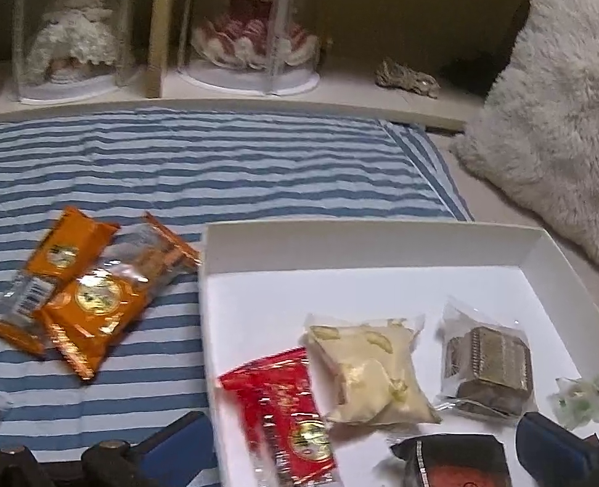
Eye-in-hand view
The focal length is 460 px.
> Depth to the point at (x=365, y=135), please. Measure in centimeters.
That's 55.2cm.
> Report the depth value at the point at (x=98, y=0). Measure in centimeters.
47.7cm.
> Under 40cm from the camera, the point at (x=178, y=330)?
yep
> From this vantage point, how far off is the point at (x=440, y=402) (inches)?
Estimated at 11.6in.
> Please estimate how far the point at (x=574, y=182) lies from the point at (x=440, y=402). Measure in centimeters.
Somewhere around 34.4cm.
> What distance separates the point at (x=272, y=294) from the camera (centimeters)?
The depth is 35.6cm.
